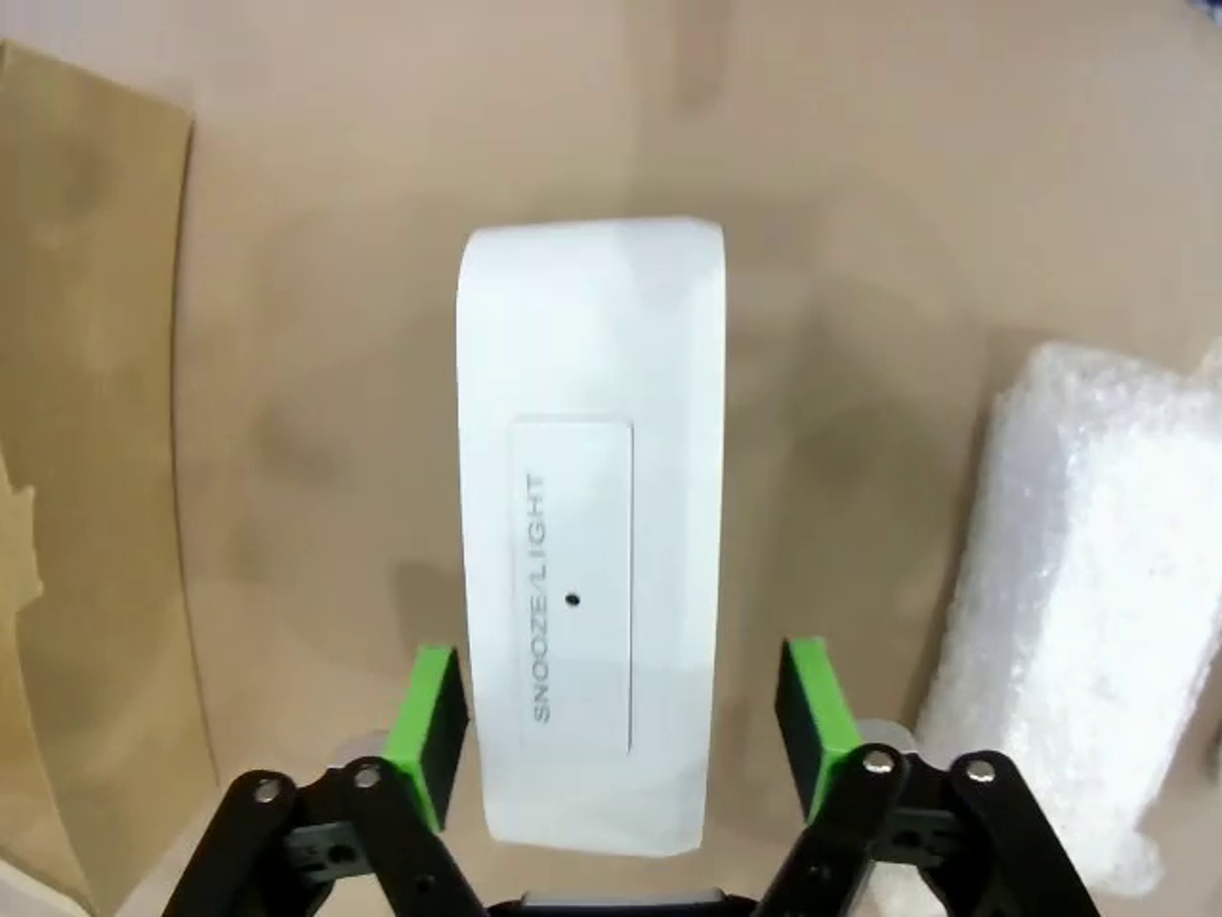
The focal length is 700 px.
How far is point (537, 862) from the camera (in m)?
0.218
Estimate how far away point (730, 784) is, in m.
0.210
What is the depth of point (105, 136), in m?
0.137
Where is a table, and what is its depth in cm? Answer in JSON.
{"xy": [919, 228], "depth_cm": 17.7}
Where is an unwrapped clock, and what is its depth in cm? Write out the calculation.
Location: (592, 383)
Edge pixels: (463, 538), (718, 538)
Span in pixels = 718 - 463 = 255 px
Physical span ≈ 4.5 cm
Distance from the camera = focal length * physical span / span in pixels = 700 * 4.5 / 255 = 12.4 cm
